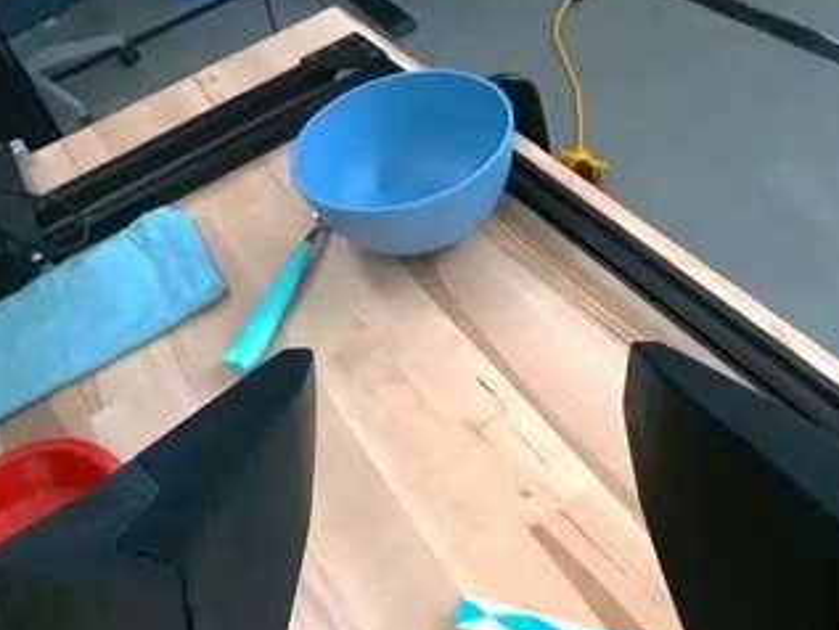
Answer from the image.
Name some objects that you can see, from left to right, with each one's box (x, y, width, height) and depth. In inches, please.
teal handled utensil: [222, 222, 106, 154], 22.4 in
blue bowl: [291, 71, 222, 186], 24.8 in

